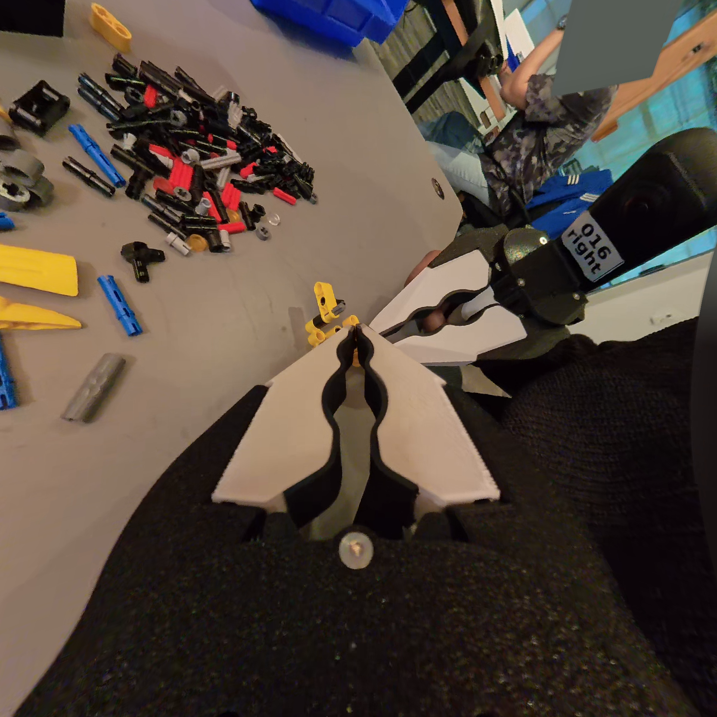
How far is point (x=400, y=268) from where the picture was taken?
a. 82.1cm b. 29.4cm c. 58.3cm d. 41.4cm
b
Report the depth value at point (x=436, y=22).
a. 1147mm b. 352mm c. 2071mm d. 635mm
a
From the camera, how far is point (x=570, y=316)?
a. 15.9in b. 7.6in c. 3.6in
b
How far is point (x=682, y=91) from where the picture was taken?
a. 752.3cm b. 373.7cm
b
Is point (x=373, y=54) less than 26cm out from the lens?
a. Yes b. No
b
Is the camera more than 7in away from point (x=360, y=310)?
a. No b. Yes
b
